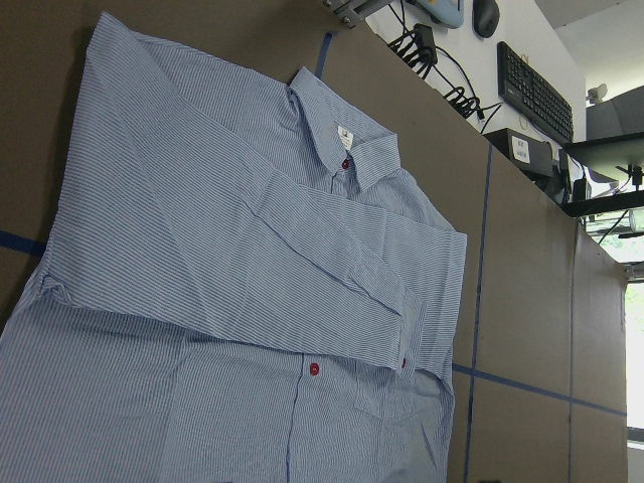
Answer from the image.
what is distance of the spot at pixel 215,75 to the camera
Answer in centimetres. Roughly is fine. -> I'd say 45cm.
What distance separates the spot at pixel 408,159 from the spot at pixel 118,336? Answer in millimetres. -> Roughly 448mm.
